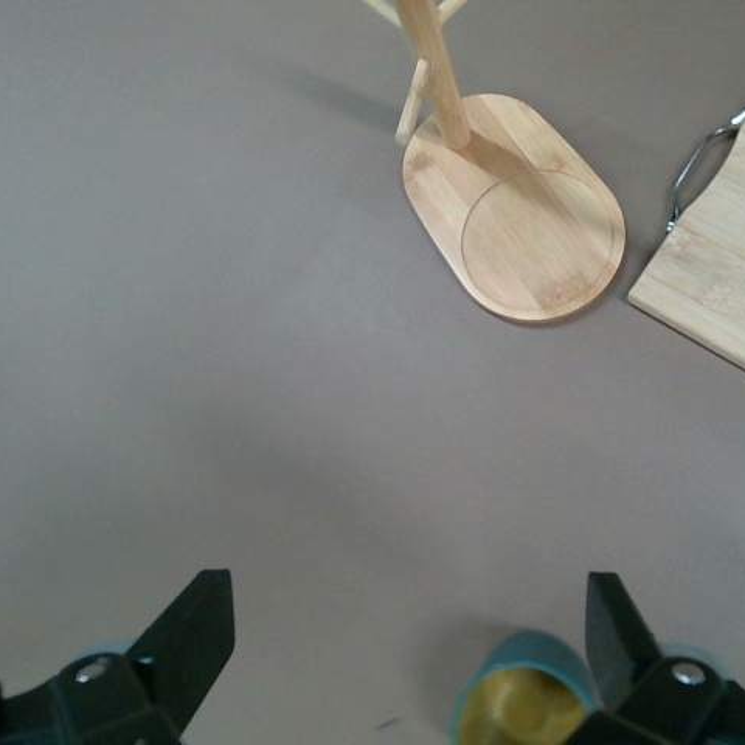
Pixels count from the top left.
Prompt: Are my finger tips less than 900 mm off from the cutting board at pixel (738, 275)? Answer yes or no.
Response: Yes

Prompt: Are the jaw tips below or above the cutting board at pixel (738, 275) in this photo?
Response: Below

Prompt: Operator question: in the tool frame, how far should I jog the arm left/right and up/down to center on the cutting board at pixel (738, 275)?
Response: Right by 220 mm, up by 113 mm

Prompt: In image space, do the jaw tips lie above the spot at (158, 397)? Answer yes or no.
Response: No

